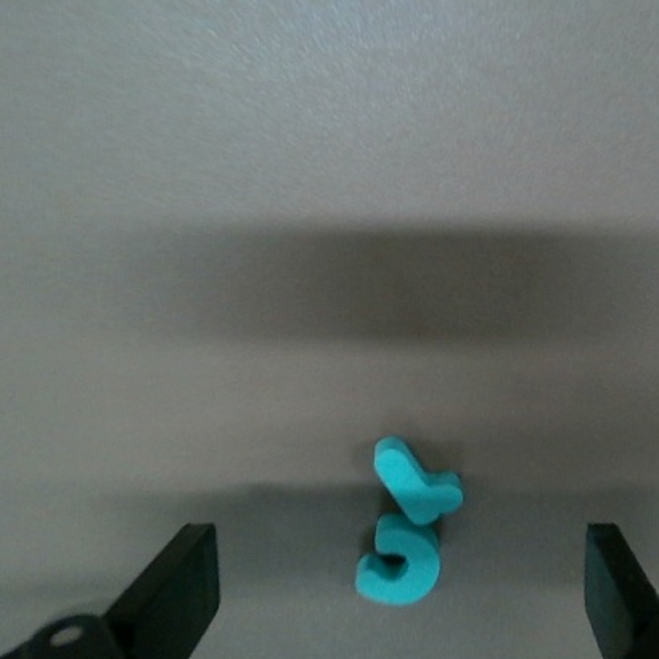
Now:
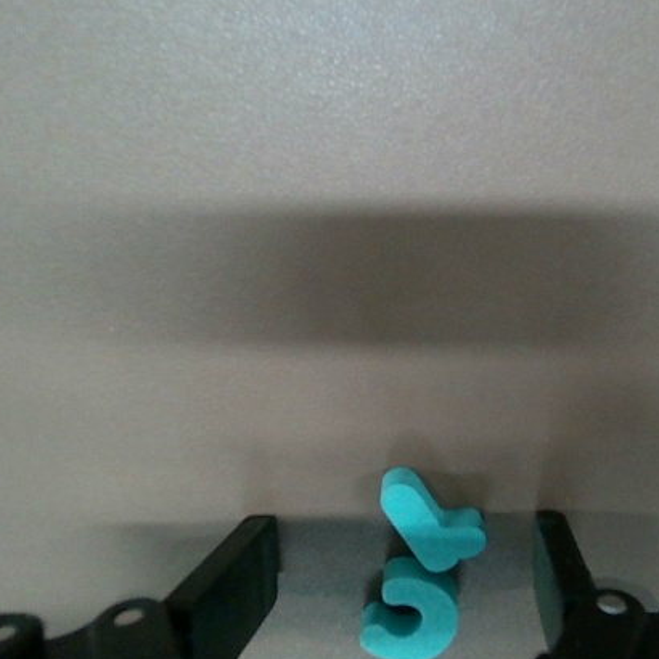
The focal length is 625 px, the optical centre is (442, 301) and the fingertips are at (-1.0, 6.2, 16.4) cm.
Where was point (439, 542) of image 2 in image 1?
[423, 500]
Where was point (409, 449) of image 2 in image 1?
[396, 420]
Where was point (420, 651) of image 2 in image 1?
[407, 594]
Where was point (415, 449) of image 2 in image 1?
[402, 421]
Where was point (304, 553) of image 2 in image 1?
[306, 512]
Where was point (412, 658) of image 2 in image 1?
[400, 600]
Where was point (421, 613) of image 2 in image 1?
[408, 560]
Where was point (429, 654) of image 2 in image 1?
[416, 596]
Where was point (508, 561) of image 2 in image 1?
[483, 515]
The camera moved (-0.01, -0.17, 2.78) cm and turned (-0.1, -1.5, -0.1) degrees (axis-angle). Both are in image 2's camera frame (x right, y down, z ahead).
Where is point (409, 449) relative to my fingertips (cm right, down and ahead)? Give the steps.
Same point in image 1: (396, 420)
Lens distortion: small
Without the rotation = (396, 420) rotated by (0.1, 1.5, 0.1) degrees = (412, 419)
Parallax in y = 419 - 449 = -30 px
Pixels from centre = 419 - 301 = 118 px
Depth = (focal length * move down - pixels from centre * move ahead) / parallax = (625 * (-0.17) - 118 * 2.78) / (-30) = (-106.25 - 328.04) / (-30) = -434.29 / (-30) = 14.5 cm
Right of the camera = (x - centre x) * depth / focal length = (409 - 442) * 14.5 / 625 = -0.8 cm
Down from the camera = (y - centre y) * depth / focal length = (449 - 301) * 14.5 / 625 = 3.4 cm
From the fingertips = (right, down, depth) - fingertips = (-0.8, 3.4, 14.5) - (-1.0, 6.2, 16.4) = (0.2, -2.8, -1.9) cm
If I closed now, would that point be between the fingertips? no
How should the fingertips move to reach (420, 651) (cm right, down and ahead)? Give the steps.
Same point in image 1: (407, 594)
Lens distortion: small
Without the rotation = (407, 594) rotated by (0.1, 1.5, 0.1) degrees = (423, 592)
Parallax in y = 592 - 651 = -59 px
Pixels from centre = 592 - 301 = 291 px
Depth = (focal length * move down - pixels from centre * move ahead) / parallax = (625 * (-0.17) - 291 * 2.78) / (-59) = (-106.25 - 808.98) / (-59) = -915.23 / (-59) = 15.5 cm
Right of the camera = (x - centre x) * depth / focal length = (420 - 442) * 15.5 / 625 = -0.5 cm
Down from the camera = (y - centre y) * depth / focal length = (651 - 301) * 15.5 / 625 = 8.7 cm
From the fingertips = (right, down, depth) - fingertips = (-0.5, 8.7, 15.5) - (-1.0, 6.2, 16.4) = (0.5, 2.5, -0.9) cm
If I closed now, would that point be between the fingertips? no
